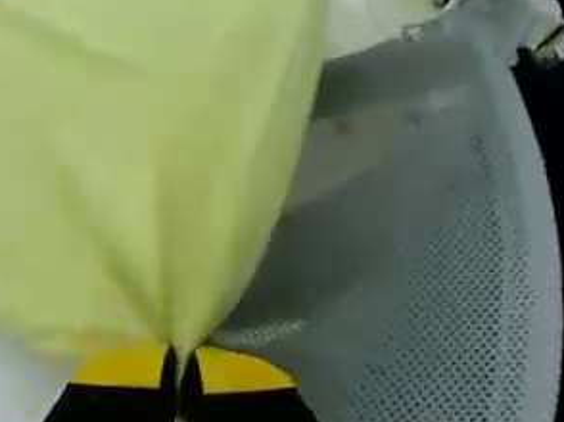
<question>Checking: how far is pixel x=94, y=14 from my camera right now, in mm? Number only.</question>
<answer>213</answer>
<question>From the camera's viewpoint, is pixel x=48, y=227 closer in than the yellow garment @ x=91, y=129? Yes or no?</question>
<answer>yes</answer>
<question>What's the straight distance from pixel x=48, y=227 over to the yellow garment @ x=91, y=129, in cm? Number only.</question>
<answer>5.8</answer>
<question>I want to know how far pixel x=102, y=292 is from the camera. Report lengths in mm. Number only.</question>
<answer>155</answer>
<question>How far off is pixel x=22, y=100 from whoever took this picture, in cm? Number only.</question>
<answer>17.1</answer>
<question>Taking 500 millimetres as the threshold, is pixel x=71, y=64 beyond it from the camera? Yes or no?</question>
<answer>no</answer>
